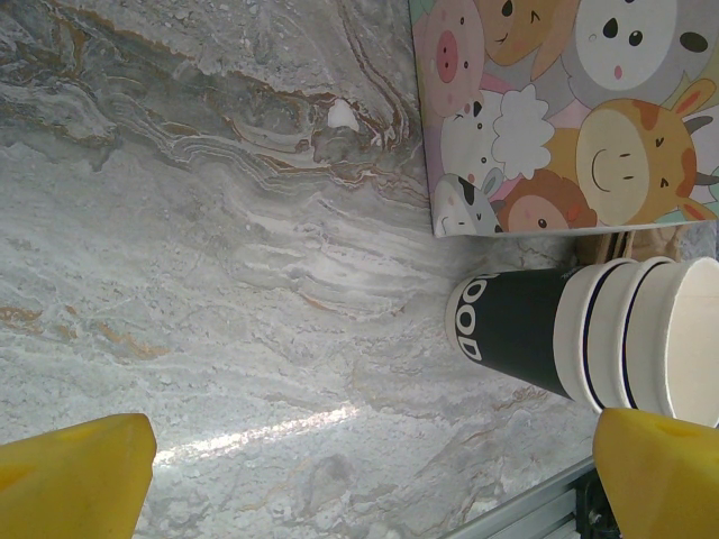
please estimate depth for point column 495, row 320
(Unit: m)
I'd say 0.271 metres.
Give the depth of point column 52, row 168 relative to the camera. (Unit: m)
0.185 metres.
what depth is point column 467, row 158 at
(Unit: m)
It's roughly 0.256 metres from the lens.
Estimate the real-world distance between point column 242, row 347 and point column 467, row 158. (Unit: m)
Approximately 0.165 metres.
